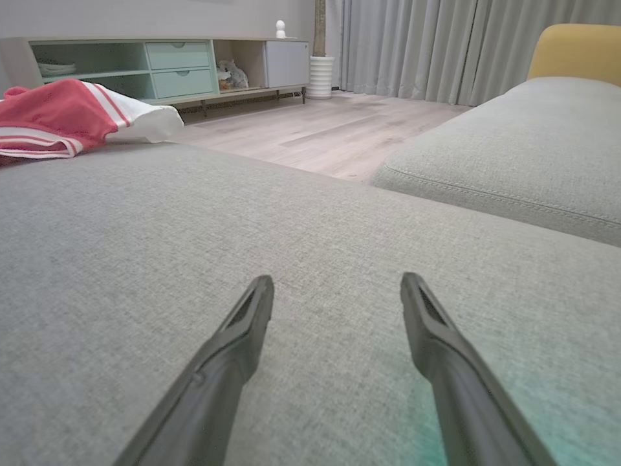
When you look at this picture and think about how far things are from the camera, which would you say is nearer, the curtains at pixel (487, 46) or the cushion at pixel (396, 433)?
cushion

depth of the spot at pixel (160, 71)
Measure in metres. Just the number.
1.95

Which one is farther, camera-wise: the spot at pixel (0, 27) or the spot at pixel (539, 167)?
spot at pixel (0, 27)

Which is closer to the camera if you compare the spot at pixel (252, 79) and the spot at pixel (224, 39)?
spot at pixel (224, 39)

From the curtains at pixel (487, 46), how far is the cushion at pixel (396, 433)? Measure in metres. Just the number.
3.63

